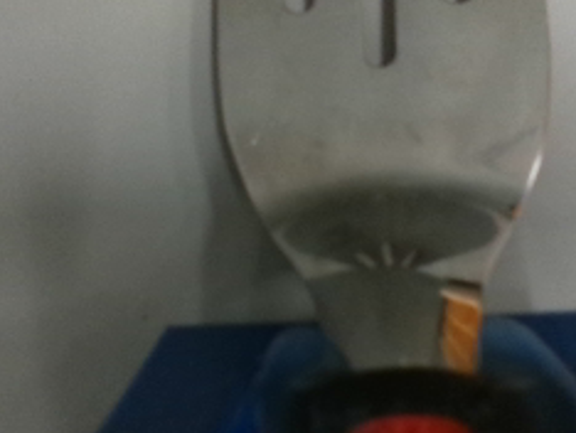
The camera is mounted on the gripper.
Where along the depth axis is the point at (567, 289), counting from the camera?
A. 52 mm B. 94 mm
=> B.
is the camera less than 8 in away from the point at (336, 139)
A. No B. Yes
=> B.
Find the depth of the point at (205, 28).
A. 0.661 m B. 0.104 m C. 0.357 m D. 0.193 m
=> B.
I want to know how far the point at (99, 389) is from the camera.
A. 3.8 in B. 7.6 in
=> A.
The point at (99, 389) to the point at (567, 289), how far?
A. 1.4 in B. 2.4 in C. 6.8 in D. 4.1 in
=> B.
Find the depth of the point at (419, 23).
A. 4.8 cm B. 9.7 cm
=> B.
